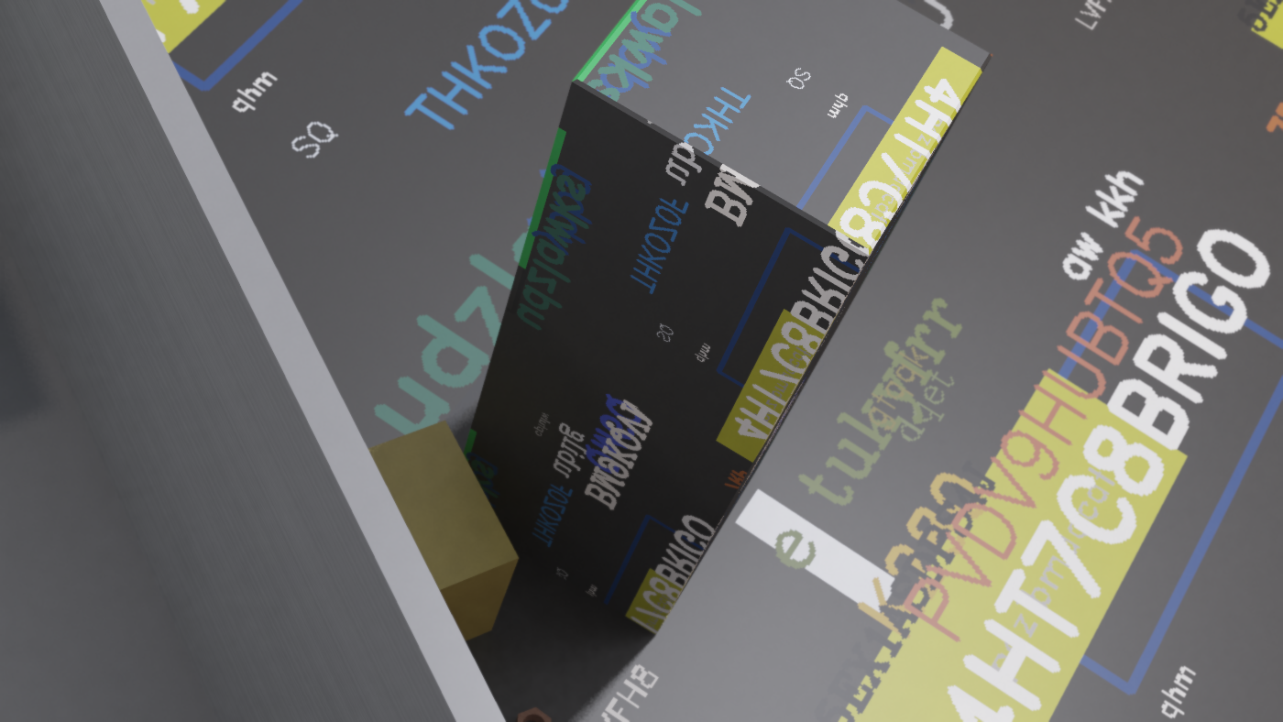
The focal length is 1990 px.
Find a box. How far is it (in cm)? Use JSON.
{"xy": [696, 269], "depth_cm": 45.5}
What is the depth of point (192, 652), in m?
0.552
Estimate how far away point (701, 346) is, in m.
0.476
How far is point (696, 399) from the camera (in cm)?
49.4
